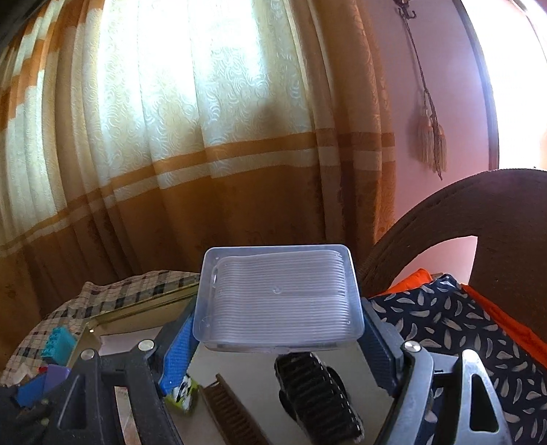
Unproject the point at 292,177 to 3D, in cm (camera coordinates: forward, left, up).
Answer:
(45.7, -3.8, 9.3)

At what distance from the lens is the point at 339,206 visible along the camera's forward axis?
395 mm

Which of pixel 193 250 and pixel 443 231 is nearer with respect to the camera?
pixel 443 231

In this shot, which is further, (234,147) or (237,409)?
(234,147)

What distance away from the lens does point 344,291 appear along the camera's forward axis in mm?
99

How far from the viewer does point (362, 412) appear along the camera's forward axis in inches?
3.93

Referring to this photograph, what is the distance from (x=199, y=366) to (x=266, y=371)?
0.066m

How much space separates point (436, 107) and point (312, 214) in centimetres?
45.8

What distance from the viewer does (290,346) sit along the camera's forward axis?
0.284ft

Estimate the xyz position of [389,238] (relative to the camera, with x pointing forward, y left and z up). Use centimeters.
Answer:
(35.3, -20.3, -2.4)

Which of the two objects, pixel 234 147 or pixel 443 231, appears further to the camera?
pixel 234 147

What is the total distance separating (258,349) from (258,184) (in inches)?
16.05

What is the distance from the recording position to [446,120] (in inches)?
16.60

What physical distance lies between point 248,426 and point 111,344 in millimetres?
211

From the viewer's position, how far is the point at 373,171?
35.1 centimetres

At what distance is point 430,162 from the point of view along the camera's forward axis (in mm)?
461

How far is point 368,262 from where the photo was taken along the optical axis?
35.4 cm

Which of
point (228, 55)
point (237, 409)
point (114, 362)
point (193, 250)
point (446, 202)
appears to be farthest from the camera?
point (193, 250)

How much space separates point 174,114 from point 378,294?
563mm

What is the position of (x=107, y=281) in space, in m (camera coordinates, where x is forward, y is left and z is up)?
(0.590, 0.569, -0.187)

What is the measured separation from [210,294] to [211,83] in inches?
16.97

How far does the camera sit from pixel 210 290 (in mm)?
107

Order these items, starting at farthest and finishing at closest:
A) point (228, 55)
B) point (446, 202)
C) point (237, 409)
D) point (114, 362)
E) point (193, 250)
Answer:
point (193, 250), point (228, 55), point (446, 202), point (237, 409), point (114, 362)
